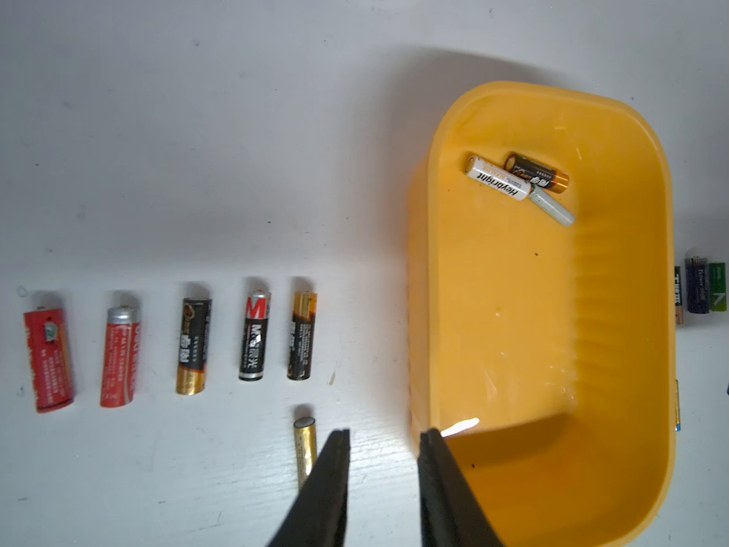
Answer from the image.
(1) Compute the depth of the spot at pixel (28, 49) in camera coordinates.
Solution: 171 millimetres
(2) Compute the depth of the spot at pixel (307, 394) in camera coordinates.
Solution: 199 millimetres
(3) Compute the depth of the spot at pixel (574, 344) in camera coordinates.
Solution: 232 millimetres
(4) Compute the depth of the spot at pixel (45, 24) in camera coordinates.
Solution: 172 millimetres
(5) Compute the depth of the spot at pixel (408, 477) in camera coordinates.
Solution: 213 millimetres
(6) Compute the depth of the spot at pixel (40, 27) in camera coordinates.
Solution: 172 millimetres
